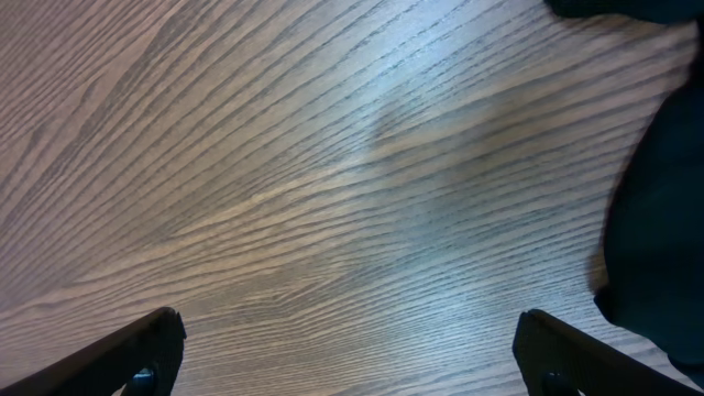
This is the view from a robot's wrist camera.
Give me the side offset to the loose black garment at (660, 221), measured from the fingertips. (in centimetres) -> Right by 14.8 cm.
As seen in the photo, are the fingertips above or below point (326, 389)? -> Above.
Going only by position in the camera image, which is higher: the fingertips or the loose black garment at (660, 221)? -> The loose black garment at (660, 221).
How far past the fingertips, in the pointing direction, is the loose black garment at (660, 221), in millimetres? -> Around 78 mm.
